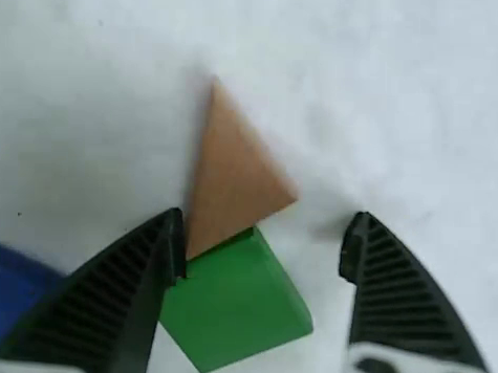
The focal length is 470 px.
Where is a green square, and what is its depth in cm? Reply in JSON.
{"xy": [235, 299], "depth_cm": 12.4}
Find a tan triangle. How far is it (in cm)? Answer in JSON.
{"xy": [231, 171], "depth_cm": 11.2}
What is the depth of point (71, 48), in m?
0.104
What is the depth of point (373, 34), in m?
0.100
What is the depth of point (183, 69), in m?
0.105
